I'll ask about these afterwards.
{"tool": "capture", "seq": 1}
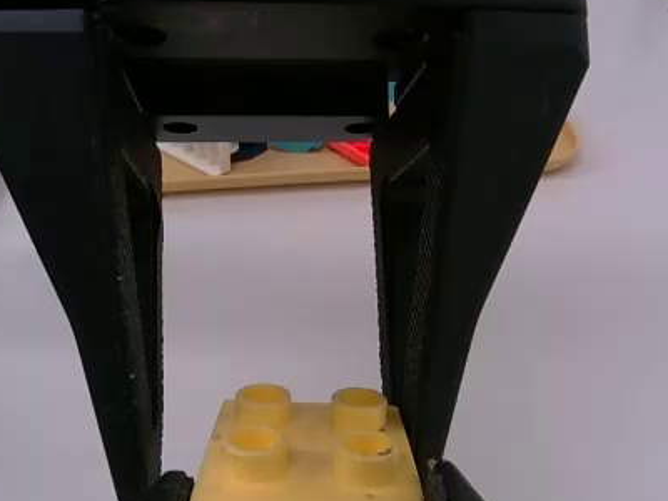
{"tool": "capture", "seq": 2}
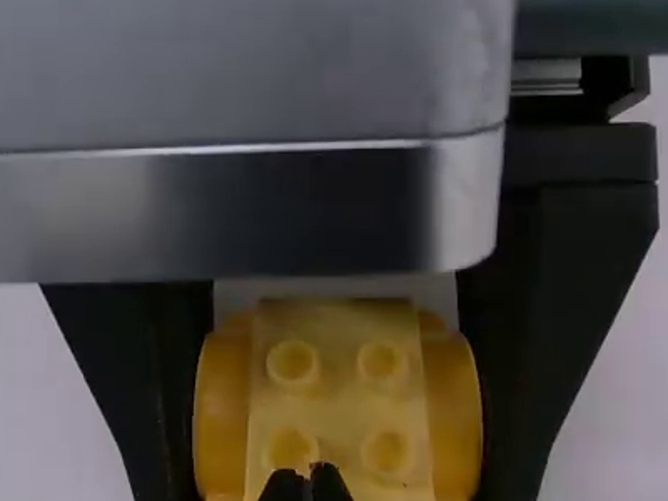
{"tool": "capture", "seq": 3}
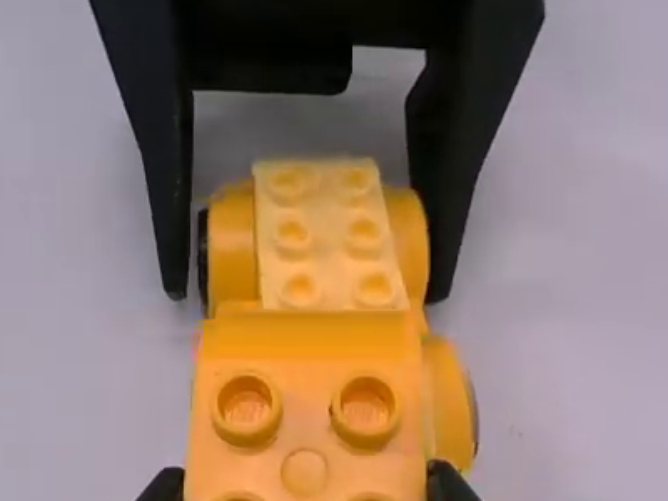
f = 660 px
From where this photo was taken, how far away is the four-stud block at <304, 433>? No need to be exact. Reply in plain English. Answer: Relative to the camera, the four-stud block at <304, 433> sits at a depth of 0.09 m.
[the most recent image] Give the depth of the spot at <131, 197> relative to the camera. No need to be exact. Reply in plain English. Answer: The range from the camera to the spot at <131, 197> is 0.21 m.
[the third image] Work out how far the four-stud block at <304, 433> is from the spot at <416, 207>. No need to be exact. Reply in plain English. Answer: A straight line from the four-stud block at <304, 433> to the spot at <416, 207> would be 0.09 m long.
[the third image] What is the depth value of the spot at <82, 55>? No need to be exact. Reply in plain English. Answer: The distance from the camera to the spot at <82, 55> comes out to 0.25 m.
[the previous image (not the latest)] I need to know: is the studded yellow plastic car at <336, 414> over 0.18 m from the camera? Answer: no
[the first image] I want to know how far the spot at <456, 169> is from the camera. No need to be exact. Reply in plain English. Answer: Along the camera's viewing axis, the spot at <456, 169> is 0.10 m out.
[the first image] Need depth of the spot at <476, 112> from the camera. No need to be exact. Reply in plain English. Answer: Measured from the camera, the spot at <476, 112> is 0.10 m away.
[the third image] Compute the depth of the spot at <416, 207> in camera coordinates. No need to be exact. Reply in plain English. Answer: Measured from the camera, the spot at <416, 207> is 0.16 m away.
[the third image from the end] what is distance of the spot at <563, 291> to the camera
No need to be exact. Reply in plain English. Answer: The distance between the lens and the spot at <563, 291> is 0.39 m.
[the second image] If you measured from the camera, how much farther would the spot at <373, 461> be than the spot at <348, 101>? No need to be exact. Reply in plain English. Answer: The spot at <373, 461> is farther from the camera than the spot at <348, 101> by 0.04 m.
